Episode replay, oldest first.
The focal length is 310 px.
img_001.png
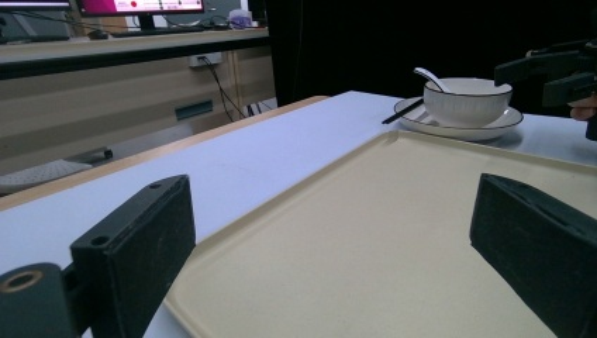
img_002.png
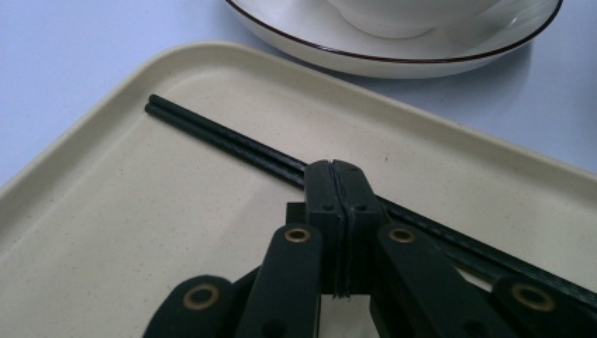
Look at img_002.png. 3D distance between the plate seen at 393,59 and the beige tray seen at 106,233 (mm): 119
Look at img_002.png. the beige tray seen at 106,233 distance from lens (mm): 105
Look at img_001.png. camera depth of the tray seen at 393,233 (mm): 261
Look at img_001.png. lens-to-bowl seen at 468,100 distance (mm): 392
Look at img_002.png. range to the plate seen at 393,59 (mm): 112
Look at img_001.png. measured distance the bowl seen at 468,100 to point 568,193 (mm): 153
